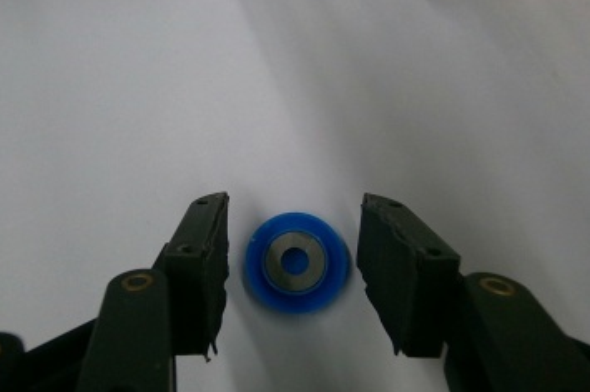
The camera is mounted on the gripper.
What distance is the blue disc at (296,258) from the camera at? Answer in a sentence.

The blue disc at (296,258) is at a depth of 10.7 cm.

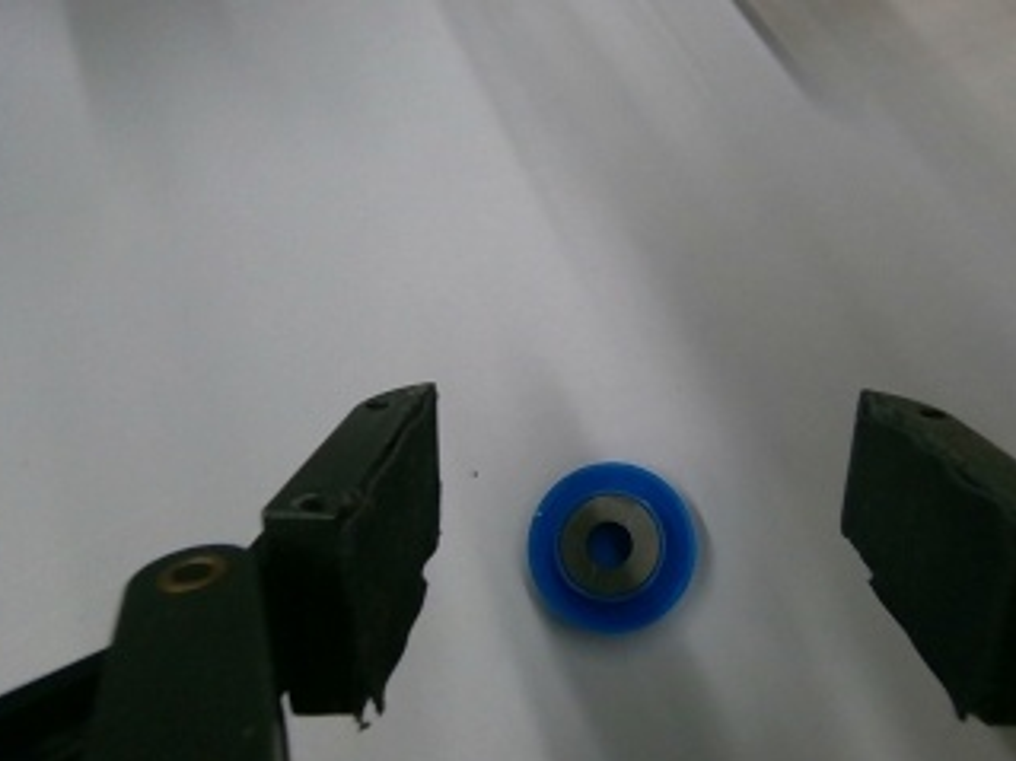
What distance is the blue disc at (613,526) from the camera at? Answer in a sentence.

The blue disc at (613,526) is at a depth of 12.4 cm.

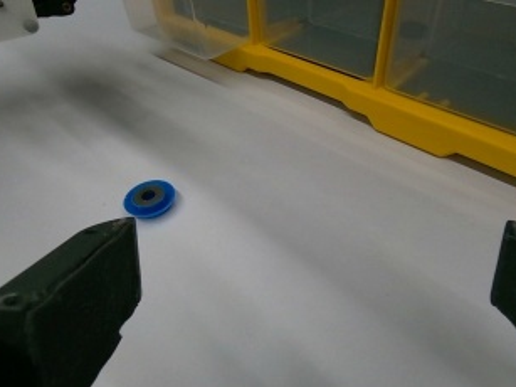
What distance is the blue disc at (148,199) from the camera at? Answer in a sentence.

The blue disc at (148,199) is at a depth of 21.7 cm.

